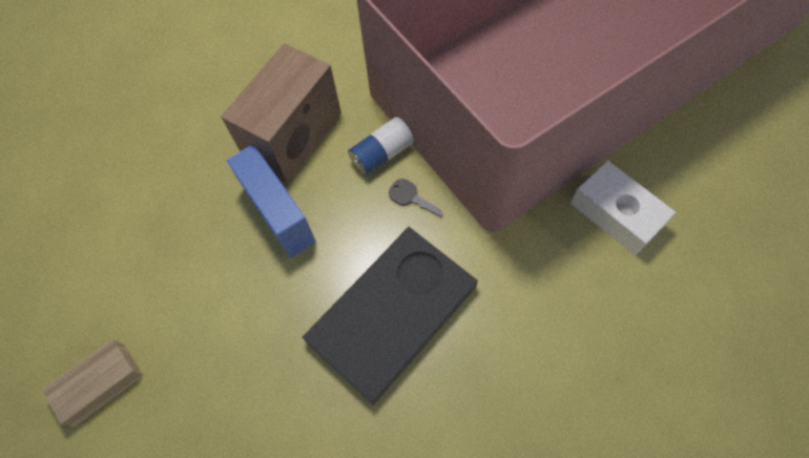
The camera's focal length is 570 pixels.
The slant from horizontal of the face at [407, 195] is 1°.
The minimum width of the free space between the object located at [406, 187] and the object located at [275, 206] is 0.070 meters.
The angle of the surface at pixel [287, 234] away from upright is 1°.
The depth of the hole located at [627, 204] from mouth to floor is 0.016 meters.
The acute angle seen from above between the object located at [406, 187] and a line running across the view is 35°.
